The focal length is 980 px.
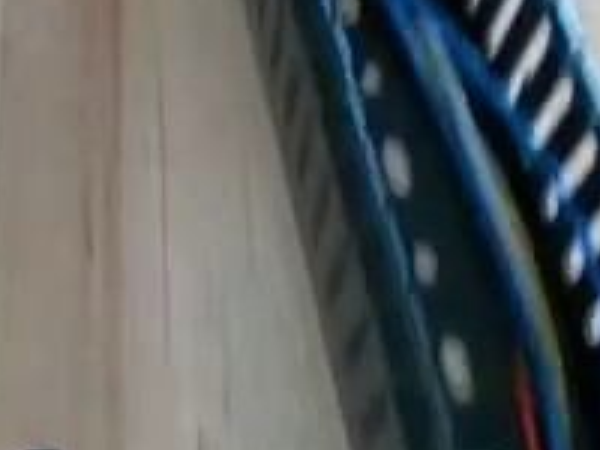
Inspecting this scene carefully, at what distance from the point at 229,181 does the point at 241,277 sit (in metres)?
0.024

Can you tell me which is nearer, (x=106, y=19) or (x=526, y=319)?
(x=526, y=319)

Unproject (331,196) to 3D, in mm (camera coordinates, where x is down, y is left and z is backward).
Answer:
(-6, -6, -222)

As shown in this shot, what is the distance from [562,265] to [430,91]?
0.174 feet

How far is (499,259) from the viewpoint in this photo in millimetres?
220

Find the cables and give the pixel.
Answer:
(526, 307)

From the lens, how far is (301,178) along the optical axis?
0.227m

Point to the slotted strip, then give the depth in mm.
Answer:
(418, 181), 229 mm

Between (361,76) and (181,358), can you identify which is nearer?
(181,358)

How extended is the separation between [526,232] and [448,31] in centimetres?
5.5

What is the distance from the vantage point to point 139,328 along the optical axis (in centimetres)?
20.3

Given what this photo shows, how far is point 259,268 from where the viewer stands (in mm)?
214

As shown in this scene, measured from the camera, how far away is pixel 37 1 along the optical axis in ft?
0.796

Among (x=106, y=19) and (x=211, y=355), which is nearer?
(x=211, y=355)

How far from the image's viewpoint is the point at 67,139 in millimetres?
224

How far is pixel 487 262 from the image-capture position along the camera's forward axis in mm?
220

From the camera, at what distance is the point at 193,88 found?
235 millimetres

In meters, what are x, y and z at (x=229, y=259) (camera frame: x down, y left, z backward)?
(0.008, 0.016, -0.214)
